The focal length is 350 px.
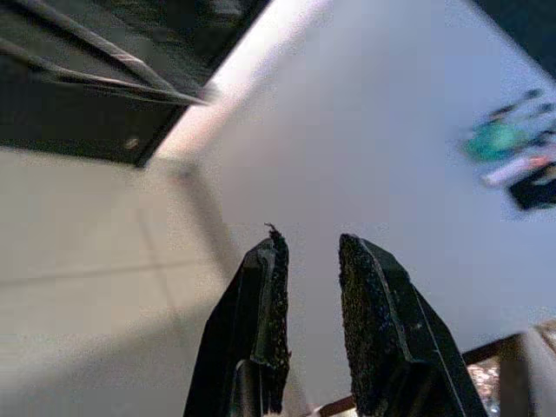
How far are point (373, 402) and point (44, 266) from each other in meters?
0.960

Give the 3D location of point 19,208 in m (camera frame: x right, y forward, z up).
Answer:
(-0.640, 0.850, -0.017)

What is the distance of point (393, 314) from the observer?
7.4cm

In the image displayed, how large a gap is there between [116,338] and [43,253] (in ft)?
0.896

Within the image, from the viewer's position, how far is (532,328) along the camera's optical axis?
745mm

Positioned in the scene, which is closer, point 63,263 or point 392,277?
point 392,277

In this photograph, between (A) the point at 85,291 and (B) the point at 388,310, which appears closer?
(B) the point at 388,310

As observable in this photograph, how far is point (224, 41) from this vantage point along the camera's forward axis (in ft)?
3.009

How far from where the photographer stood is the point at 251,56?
1.009 metres

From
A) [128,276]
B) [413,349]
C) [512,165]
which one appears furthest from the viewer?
[128,276]

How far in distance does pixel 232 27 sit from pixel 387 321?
3.157 ft

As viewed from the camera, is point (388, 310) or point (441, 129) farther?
point (441, 129)

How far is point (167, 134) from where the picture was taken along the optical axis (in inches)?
42.19

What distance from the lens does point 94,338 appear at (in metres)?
0.815

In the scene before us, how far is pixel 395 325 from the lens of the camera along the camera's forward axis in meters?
0.072

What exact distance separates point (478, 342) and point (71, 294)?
958mm

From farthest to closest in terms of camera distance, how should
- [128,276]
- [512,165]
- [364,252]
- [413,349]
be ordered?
1. [128,276]
2. [512,165]
3. [364,252]
4. [413,349]

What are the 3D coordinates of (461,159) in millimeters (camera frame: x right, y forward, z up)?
(427, 812, 100)

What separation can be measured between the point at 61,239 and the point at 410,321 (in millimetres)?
990

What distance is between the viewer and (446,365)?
66mm

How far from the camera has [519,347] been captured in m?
0.762

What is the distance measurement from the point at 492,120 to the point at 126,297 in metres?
0.983

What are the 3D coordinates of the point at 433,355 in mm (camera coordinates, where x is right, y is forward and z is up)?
(30, 67, -30)
